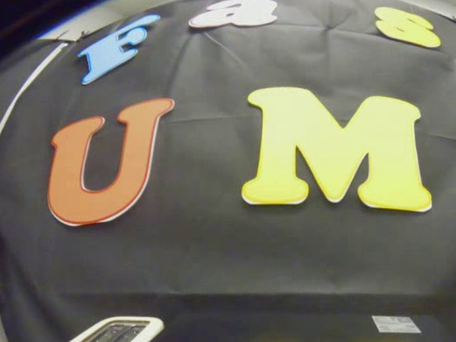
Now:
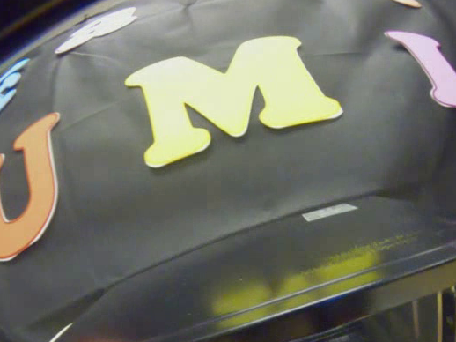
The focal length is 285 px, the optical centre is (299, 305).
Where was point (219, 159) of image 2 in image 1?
[308, 217]
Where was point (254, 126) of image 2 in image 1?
[351, 196]
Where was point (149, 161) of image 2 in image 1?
[244, 194]
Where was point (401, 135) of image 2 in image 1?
out of view
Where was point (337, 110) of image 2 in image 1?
[427, 204]
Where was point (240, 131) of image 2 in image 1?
[337, 198]
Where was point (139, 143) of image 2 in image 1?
[241, 170]
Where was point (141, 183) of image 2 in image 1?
[229, 211]
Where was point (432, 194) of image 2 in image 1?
out of view
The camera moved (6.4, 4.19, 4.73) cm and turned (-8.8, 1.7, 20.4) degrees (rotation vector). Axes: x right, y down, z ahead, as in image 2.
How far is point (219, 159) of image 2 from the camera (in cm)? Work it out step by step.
Same point in image 1: (308, 217)
Lens distortion: too large to triangulate
Depth by eye ≈ 40.7 cm
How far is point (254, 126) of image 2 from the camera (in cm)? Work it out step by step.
Same point in image 1: (351, 196)
Lens distortion: too large to triangulate
Depth by eye ≈ 39.2 cm
